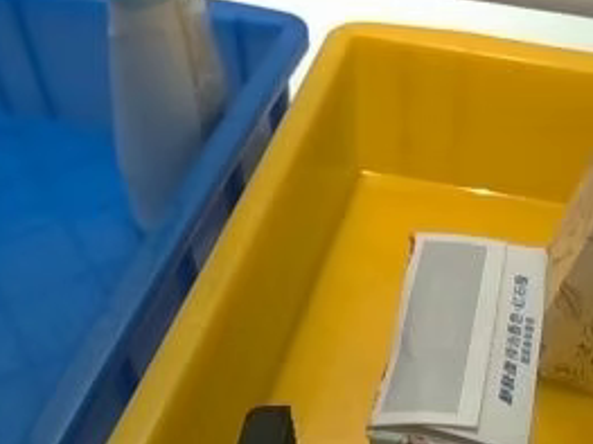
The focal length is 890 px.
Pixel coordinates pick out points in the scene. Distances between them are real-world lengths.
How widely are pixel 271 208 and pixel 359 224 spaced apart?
92 millimetres

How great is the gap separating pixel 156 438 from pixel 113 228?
0.170 metres

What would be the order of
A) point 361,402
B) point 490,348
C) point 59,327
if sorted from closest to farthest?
point 490,348 < point 361,402 < point 59,327

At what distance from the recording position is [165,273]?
0.270 m

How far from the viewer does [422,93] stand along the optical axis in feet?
1.159

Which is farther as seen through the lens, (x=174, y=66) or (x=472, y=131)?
(x=472, y=131)

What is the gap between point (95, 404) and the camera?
23.8 cm

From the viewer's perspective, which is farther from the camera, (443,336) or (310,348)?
(310,348)

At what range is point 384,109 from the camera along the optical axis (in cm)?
36.6

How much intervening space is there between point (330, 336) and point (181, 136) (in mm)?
87

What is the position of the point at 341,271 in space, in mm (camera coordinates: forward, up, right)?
(349, -20, 18)

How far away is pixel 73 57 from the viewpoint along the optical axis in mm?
410

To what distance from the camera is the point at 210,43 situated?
12.78 inches

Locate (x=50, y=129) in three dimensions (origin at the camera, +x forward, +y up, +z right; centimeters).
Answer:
(42.4, 4.0, -10.6)

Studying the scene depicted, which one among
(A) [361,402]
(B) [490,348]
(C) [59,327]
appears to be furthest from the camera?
(C) [59,327]

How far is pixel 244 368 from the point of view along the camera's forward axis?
0.276 meters

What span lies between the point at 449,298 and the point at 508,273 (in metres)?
0.018

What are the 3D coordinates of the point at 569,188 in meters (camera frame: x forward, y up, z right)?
(0.363, 0.015, 0.114)

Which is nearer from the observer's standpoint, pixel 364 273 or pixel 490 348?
pixel 490 348

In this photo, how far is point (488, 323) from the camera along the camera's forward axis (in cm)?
19.3

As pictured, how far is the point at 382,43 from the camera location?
347 millimetres

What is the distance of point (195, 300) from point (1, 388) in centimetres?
10.8

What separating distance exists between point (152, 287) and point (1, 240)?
0.136m
